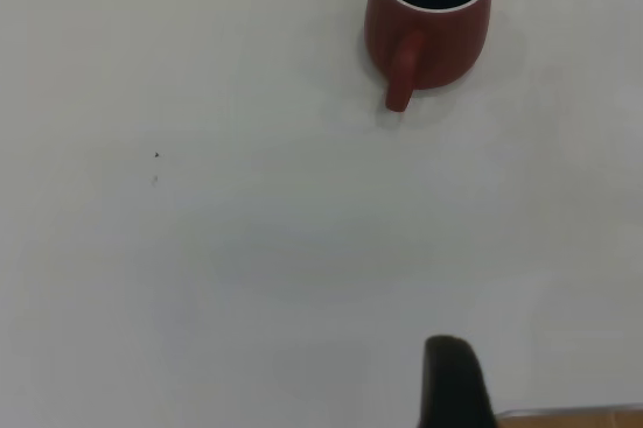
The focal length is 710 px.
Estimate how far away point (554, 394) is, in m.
0.461
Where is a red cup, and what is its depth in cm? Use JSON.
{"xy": [428, 18], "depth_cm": 49.3}
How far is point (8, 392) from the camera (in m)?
0.476
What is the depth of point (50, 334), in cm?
49.2
